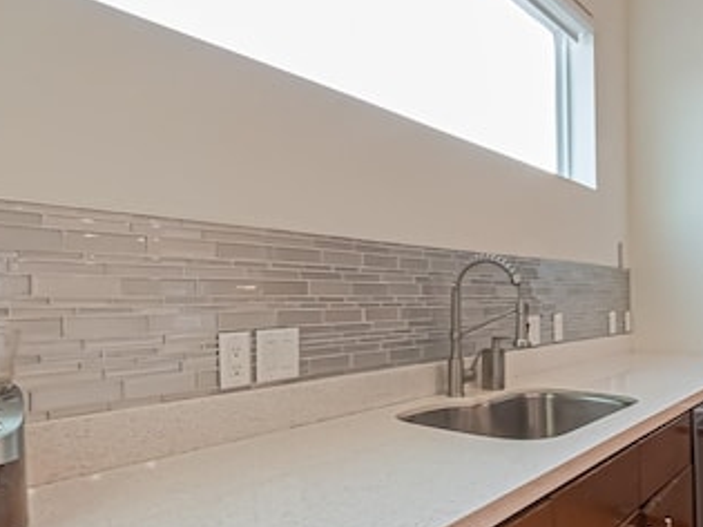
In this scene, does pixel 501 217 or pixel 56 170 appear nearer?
pixel 56 170

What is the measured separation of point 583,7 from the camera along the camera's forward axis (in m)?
2.52

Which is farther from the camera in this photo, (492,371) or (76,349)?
(492,371)

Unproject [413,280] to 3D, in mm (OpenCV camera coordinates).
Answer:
(175, 50, 1552)

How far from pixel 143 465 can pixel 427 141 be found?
3.57 ft

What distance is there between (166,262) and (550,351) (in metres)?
1.53

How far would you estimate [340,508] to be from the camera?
2.41 ft

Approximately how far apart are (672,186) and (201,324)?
2515 millimetres

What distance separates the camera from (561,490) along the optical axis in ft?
2.90

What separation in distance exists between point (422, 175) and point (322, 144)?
1.23 ft

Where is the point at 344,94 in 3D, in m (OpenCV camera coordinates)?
(-0.01, -0.39, 1.40)

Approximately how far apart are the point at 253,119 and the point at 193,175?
187 millimetres

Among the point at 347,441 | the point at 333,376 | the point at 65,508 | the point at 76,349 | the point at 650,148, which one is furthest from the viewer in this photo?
the point at 650,148

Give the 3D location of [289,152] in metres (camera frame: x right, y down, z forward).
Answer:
(-0.13, -0.23, 1.26)

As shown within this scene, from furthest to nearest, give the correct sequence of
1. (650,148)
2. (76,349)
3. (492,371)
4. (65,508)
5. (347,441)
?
(650,148) → (492,371) → (347,441) → (76,349) → (65,508)

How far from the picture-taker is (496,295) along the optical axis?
1872 mm

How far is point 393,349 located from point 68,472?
809 mm

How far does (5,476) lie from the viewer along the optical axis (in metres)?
0.67

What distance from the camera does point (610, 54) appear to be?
2.76 m

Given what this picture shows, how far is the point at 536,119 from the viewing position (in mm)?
2444

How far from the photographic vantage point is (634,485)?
112 cm

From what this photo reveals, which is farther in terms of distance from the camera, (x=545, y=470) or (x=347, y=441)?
(x=347, y=441)

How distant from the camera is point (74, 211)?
94cm
